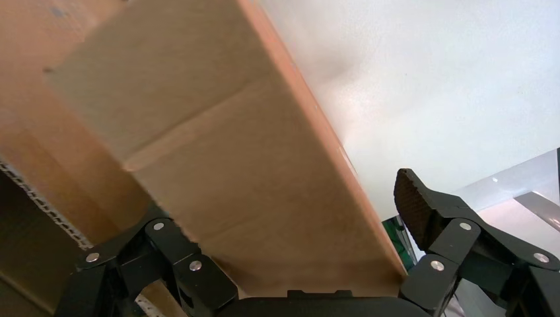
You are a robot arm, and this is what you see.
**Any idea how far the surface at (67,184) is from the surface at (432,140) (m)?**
About 0.371 m.

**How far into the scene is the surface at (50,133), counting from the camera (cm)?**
About 13.4 cm.

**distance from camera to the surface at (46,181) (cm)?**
About 12.6 cm.

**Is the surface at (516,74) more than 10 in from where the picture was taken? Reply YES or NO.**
YES.

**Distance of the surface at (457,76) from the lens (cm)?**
About 32.3 cm.

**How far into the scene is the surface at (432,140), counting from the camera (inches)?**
About 14.2 in.

